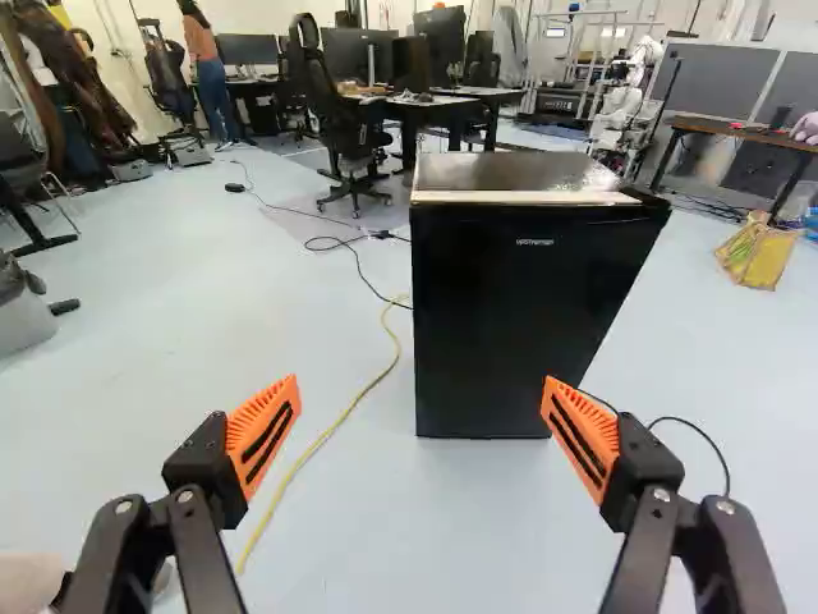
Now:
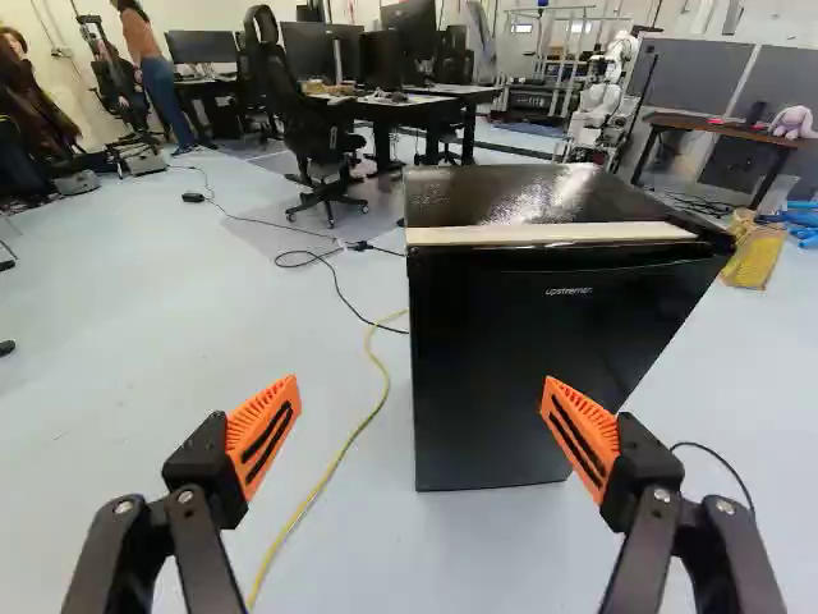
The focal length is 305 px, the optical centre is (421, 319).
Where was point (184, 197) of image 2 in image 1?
[227, 187]
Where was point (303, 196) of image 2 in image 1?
[333, 189]
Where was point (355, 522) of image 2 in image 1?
[363, 455]
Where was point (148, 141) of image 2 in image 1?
[196, 135]
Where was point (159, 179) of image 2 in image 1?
[204, 171]
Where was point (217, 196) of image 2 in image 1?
[256, 187]
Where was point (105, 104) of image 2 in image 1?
[157, 100]
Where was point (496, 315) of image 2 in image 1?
[478, 261]
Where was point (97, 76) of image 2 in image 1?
[151, 74]
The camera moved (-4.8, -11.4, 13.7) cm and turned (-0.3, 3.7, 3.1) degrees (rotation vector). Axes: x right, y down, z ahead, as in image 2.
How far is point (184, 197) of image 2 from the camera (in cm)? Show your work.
Same point in image 1: (227, 187)
Lens distortion: small
With the camera's turn undone = (227, 187) rotated by (0.3, -3.7, -3.1) degrees = (190, 191)
Shift in x = 190 - 184 = 6 px, too small to triangulate
Depth by eye ~ 274.9 cm
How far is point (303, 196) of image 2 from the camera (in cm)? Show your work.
Same point in image 1: (333, 189)
Lens distortion: small
With the camera's turn undone = (333, 189) rotated by (0.3, -3.7, -3.1) degrees = (304, 190)
Shift in y = 190 - 196 = -6 px, too small to triangulate
Depth by eye ~ 250.8 cm
